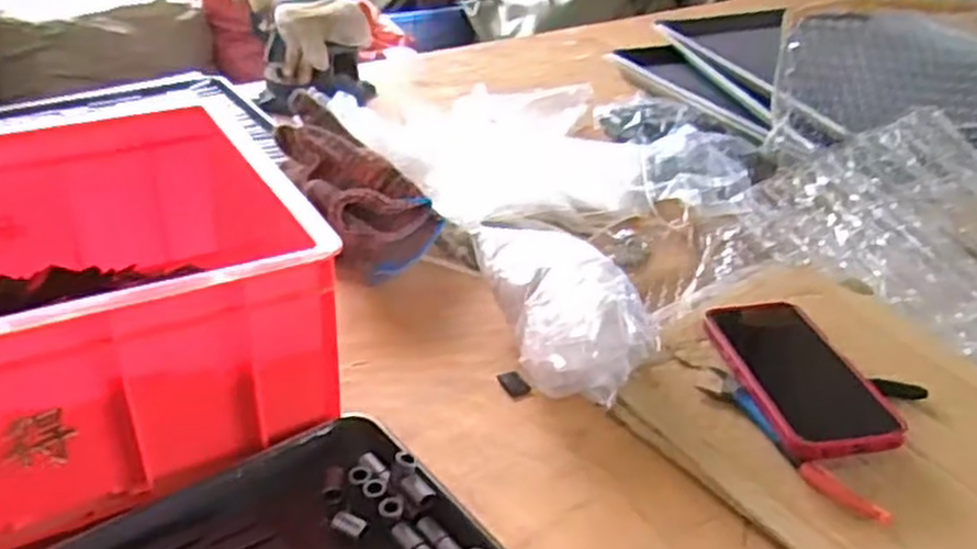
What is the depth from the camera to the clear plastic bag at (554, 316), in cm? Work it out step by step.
Opposite edges: (532, 227), (604, 405)
Actual span across the view: about 14.9 cm
Span in the image = sqrt((604 - 532)^2 + (405 - 227)^2) = 192 px
Focal length: about 830 px
Depth = focal length * actual span / span in the image = 830 * 14.9 / 192 = 64.4 cm
